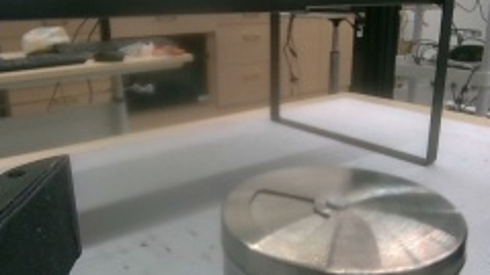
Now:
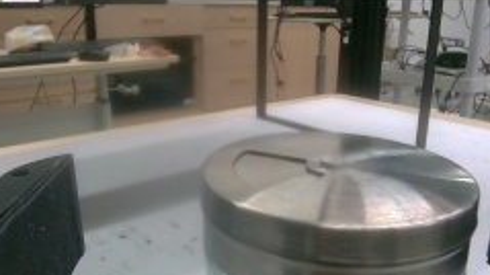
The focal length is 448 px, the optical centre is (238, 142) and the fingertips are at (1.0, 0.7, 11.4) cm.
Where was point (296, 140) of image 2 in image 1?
[305, 178]
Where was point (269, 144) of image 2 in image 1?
[280, 182]
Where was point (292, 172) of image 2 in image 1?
[301, 212]
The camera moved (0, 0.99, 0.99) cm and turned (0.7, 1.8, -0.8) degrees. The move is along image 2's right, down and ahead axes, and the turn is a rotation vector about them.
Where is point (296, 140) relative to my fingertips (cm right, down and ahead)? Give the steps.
Match in image 1: (305, 178)
Lens distortion: small
With the camera's turn undone = (305, 178) rotated by (-0.7, -1.8, 0.8) degrees = (290, 184)
Shift in y = 184 - 140 = 44 px
Pixels from centre = 184 - 142 = 42 px
Depth = (focal length × move down - pixels from centre × move ahead) / shift = (448 × 0.99 - 42 × 0.99) / 44 = (443.52 - 41.58) / 44 = 401.94 / 44 = 9.1 cm
Right of the camera = (x - centre x) × depth / focal length = (296 - 238) × 9.1 / 448 = 1.2 cm
Down from the camera = (y - centre y) × depth / focal length = (140 - 142) × 9.1 / 448 = 0.0 cm
From the fingertips = (right, down, depth) - fingertips = (1.2, 0.0, 9.1) - (1.0, 0.7, 11.4) = (0.2, -0.7, -2.3) cm
Between the fingers? maybe
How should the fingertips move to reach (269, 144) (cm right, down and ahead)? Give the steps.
Match in image 1: (280, 182)
Lens distortion: small
With the camera's turn undone = (280, 182) rotated by (-0.7, -1.8, 0.8) degrees = (265, 188)
Shift in y = 188 - 144 = 44 px
Pixels from centre = 188 - 142 = 46 px
Depth = (focal length × move down - pixels from centre × move ahead) / shift = (448 × 0.99 - 46 × 0.99) / 44 = (443.52 - 45.54) / 44 = 397.98 / 44 = 9.0 cm
Right of the camera = (x - centre x) × depth / focal length = (269 - 238) × 9.0 / 448 = 0.6 cm
Down from the camera = (y - centre y) × depth / focal length = (144 - 142) × 9.0 / 448 = 0.0 cm
From the fingertips = (right, down, depth) - fingertips = (0.6, 0.0, 9.0) - (1.0, 0.7, 11.4) = (-0.4, -0.7, -2.4) cm
Between the fingers? maybe
